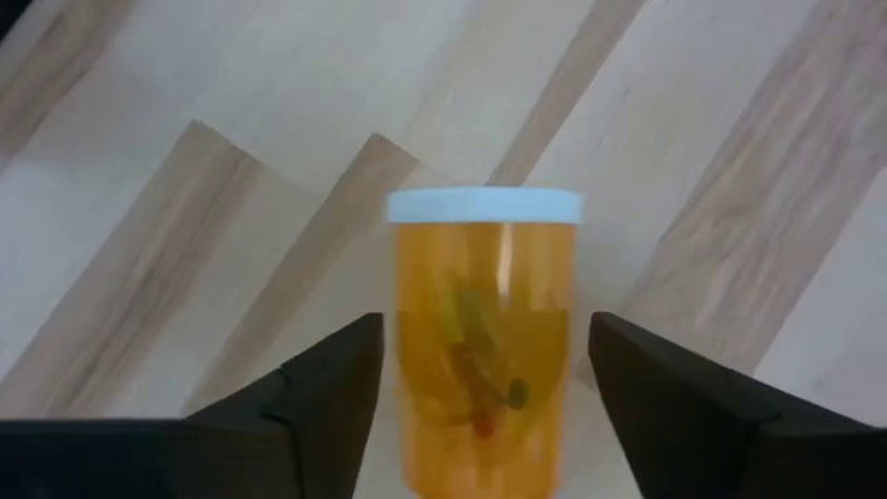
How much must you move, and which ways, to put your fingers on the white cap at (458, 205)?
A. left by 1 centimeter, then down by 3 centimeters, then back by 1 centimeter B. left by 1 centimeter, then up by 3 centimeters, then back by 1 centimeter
B. left by 1 centimeter, then up by 3 centimeters, then back by 1 centimeter
